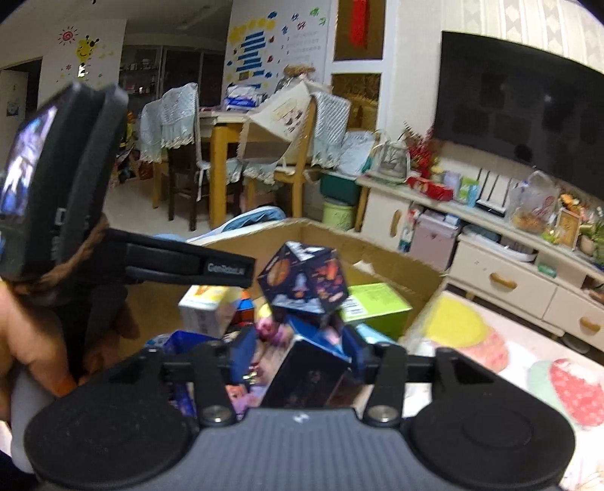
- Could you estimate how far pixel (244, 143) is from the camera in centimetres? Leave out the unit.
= 144
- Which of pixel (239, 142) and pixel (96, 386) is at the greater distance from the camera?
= pixel (239, 142)
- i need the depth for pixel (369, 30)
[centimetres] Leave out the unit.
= 126
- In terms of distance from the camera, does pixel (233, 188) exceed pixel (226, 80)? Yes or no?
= No.
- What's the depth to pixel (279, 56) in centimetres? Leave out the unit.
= 178
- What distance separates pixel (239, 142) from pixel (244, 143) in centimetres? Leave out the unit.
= 4
